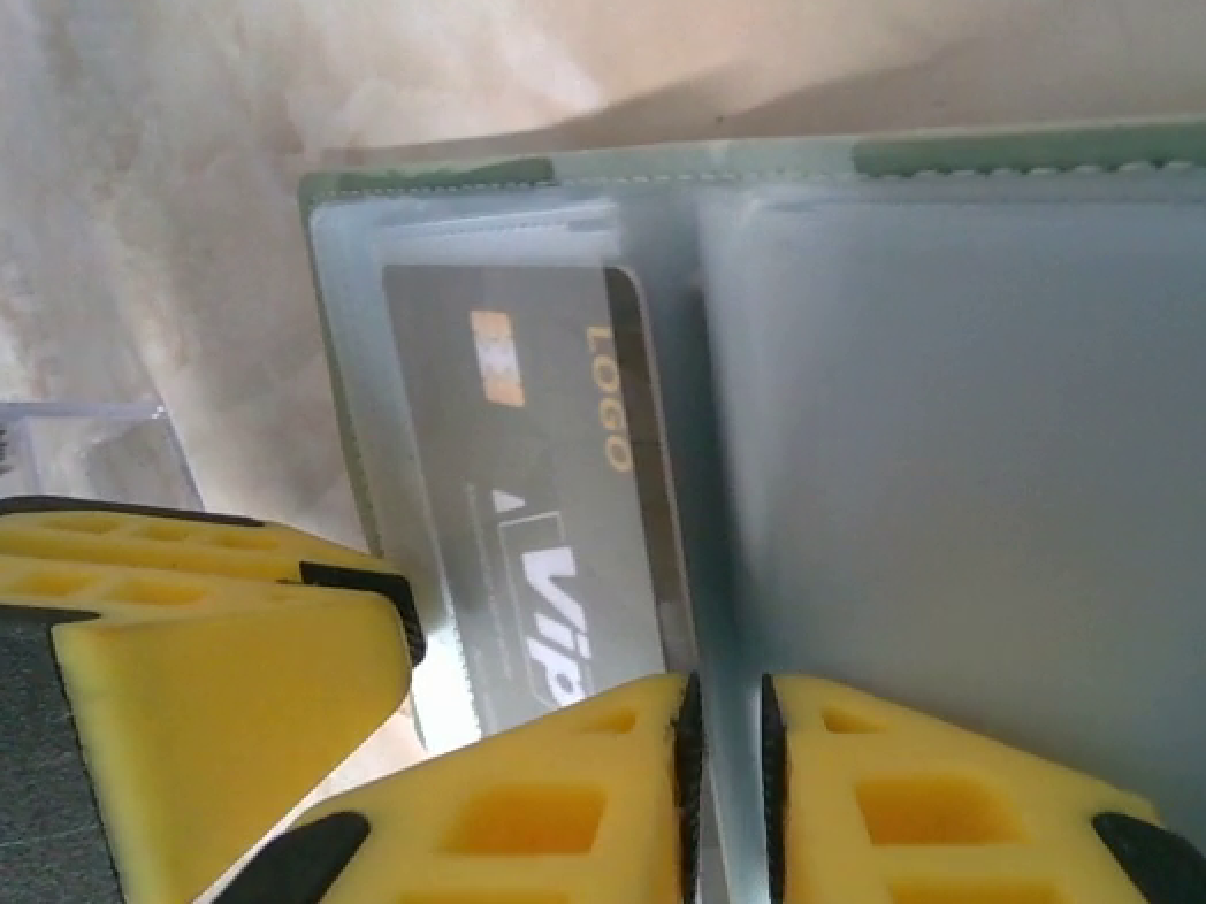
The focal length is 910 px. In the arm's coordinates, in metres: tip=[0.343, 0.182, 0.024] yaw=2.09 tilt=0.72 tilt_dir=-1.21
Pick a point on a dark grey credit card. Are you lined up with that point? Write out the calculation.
Dark grey credit card: pixel (532, 481)
Spot straight below the gripper: (754, 701)
Error right in the image ≈ -0.032 m
Error up in the image ≈ 0.017 m
Image right, in the arm's axes = (cos(yaw), sin(yaw)) = (cos(2.09), sin(2.09)) = (-0.496, 0.868)
Image up, in the arm's axes = (-sin(yaw), cos(yaw)) = (-0.868, -0.496)
Move = error right · image right + error up · image up = -0.032 · (-0.496, 0.868) + 0.017 · (-0.868, -0.496) = (0.001, -0.036) m
Target = tip + move = (0.343, 0.182) + (0.001, -0.036) = (0.344, 0.146) m
Distance to move = √(0.001² + (-0.036)²) = 0.036 m
Lined up (within 0.02 m)? 0.036 ≥ 0.02, so no
